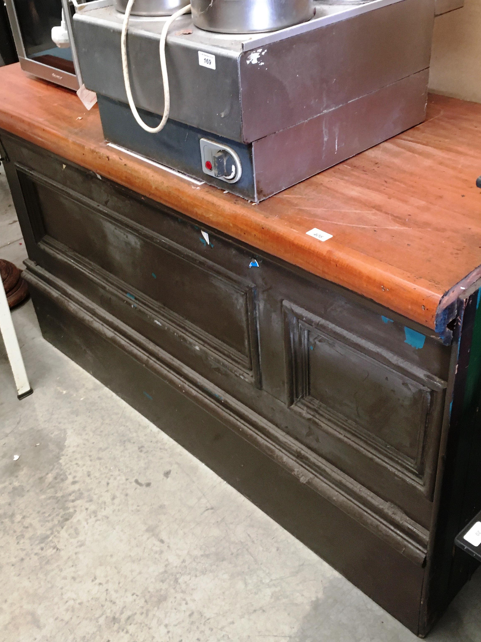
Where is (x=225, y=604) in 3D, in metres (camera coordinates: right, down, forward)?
(-0.03, 0.59, 1.41)

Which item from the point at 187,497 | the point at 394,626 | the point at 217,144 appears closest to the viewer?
the point at 217,144

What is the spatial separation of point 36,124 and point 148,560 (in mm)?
1004

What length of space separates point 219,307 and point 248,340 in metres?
0.10

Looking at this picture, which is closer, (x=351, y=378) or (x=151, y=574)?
(x=351, y=378)

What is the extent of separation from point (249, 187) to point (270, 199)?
0.14 ft

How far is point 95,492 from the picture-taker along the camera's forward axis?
1672mm

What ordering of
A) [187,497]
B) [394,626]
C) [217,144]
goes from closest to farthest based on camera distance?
[217,144] < [394,626] < [187,497]

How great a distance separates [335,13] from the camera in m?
1.01

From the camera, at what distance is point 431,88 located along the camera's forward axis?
146 centimetres

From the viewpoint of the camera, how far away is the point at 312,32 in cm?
98

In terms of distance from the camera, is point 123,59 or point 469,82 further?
point 469,82

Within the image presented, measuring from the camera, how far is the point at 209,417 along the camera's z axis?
1578mm

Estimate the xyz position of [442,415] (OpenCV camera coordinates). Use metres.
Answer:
(0.31, 0.14, 1.01)

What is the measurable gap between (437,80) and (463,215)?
0.58 m

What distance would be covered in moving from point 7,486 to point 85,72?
1051 millimetres

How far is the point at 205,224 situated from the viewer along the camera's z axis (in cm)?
117

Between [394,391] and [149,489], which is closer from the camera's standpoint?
[394,391]

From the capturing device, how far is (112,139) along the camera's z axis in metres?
1.32

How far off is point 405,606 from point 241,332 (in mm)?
612

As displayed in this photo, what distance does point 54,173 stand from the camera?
64.6 inches

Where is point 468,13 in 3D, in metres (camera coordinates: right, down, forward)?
(0.47, -0.63, 1.31)

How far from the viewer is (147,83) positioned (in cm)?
112
